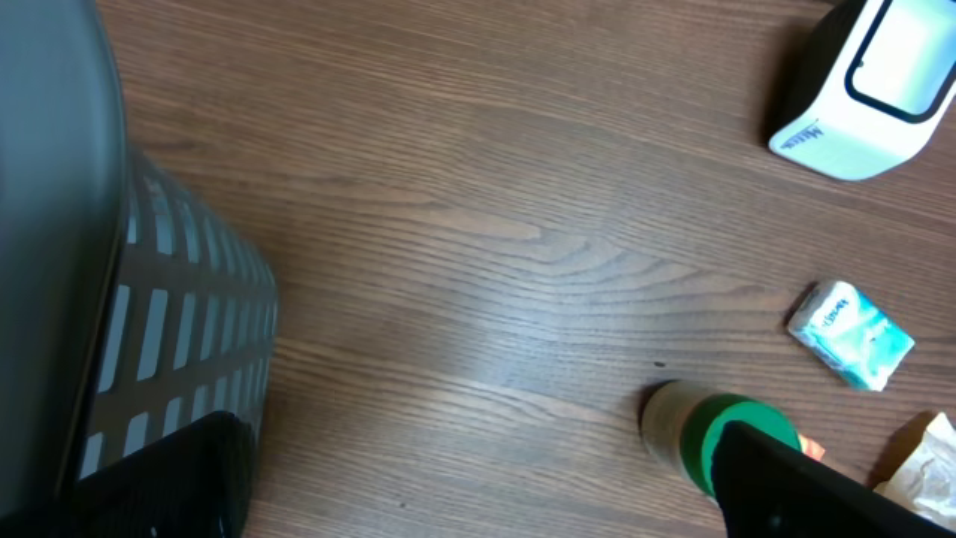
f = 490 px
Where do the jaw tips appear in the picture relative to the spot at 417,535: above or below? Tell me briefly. The jaw tips appear above the spot at 417,535 in the picture.
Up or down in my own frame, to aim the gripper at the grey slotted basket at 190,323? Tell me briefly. The gripper should go down.
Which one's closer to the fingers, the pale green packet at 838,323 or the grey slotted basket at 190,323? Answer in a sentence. Given the pale green packet at 838,323 and the grey slotted basket at 190,323, the closer one to the gripper is the grey slotted basket.
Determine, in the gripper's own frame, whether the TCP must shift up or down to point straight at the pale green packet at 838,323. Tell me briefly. You'd move down.
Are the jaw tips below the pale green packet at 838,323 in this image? Yes.
